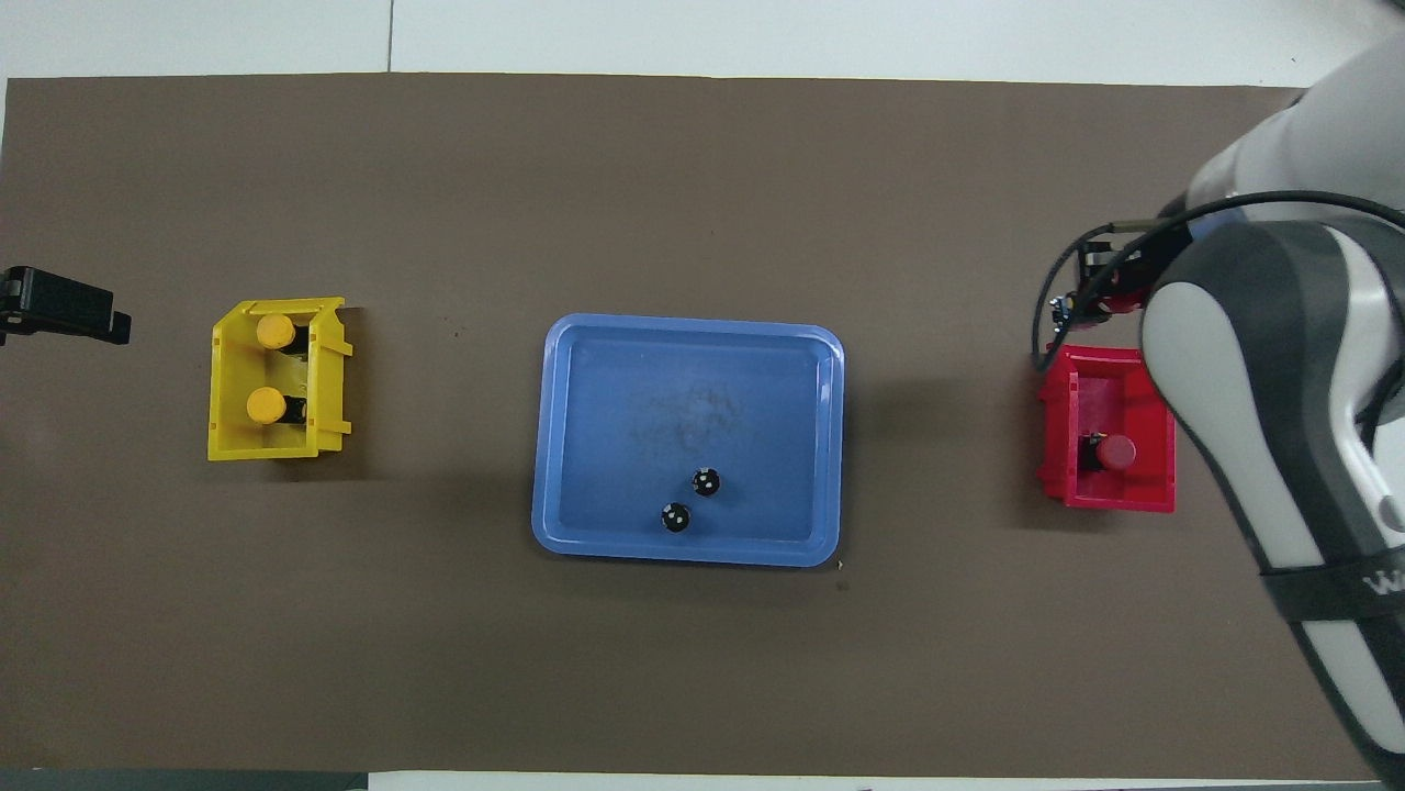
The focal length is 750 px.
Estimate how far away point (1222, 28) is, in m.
0.912
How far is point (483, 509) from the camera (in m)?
0.844
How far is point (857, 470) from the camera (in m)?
0.846
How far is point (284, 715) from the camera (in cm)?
81.3
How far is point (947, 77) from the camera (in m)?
0.900
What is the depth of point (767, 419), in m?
0.850
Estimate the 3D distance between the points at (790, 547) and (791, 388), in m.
0.178
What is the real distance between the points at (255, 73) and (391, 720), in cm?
77.6
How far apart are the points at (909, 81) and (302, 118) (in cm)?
72.2
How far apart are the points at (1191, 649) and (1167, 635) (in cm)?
3.3
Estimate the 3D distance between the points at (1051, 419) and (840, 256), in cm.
29.9
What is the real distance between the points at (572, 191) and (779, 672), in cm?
59.5
